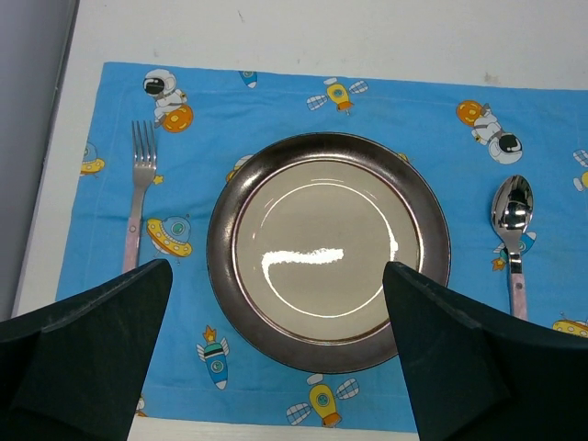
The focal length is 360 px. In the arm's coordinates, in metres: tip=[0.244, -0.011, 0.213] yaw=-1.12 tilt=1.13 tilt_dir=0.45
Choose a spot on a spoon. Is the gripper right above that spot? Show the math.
Spoon: pixel (512, 231)
Going straight down, the gripper lands at: (281, 293)
Gap right in the image ≈ 0.226 m
Gap up in the image ≈ 0.062 m
Image right, in the arm's axes = (cos(yaw), sin(yaw)) = (cos(-1.12), sin(-1.12)) = (0.436, -0.900)
Image up, in the arm's axes = (-sin(yaw), cos(yaw)) = (0.900, 0.436)
Move = gap right × image right + gap up × image up = 0.226 × (0.436, -0.900) + 0.062 × (0.900, 0.436) = (0.154, -0.176) m
Target = tip + move = (0.244, -0.011) + (0.154, -0.176) = (0.398, -0.187) m
Distance to move = √(0.154² + (-0.176)²) = 0.234 m
Lined up (within 0.02 m)? 0.234 ≥ 0.02, so no
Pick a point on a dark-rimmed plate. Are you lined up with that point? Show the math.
Dark-rimmed plate: pixel (221, 249)
Going straight down, the gripper lands at: (281, 293)
Gap right in the image ≈ -0.056 m
Gap up in the image ≈ 0.039 m
Image right, in the arm's axes = (cos(yaw), sin(yaw)) = (cos(-1.12), sin(-1.12)) = (0.436, -0.900)
Image up, in the arm's axes = (-sin(yaw), cos(yaw)) = (0.900, 0.436)
Move = gap right × image right + gap up × image up = -0.056 × (0.436, -0.900) + 0.039 × (0.900, 0.436) = (0.011, 0.067) m
Target = tip + move = (0.244, -0.011) + (0.011, 0.067) = (0.255, 0.056) m
Distance to move = √(0.011² + 0.067²) = 0.068 m
Lined up (within 0.02 m)? 0.068 ≥ 0.02, so no
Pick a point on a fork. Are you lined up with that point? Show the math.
Fork: pixel (136, 216)
Going straight down, the gripper lands at: (281, 293)
Gap right in the image ≈ -0.148 m
Gap up in the image ≈ 0.076 m
Image right, in the arm's axes = (cos(yaw), sin(yaw)) = (cos(-1.12), sin(-1.12)) = (0.436, -0.900)
Image up, in the arm's axes = (-sin(yaw), cos(yaw)) = (0.900, 0.436)
Move = gap right × image right + gap up × image up = -0.148 × (0.436, -0.900) + 0.076 × (0.900, 0.436) = (0.004, 0.166) m
Target = tip + move = (0.244, -0.011) + (0.004, 0.166) = (0.248, 0.155) m
Distance to move = √(0.004² + 0.166²) = 0.166 m
Lined up (within 0.02 m)? 0.166 ≥ 0.02, so no
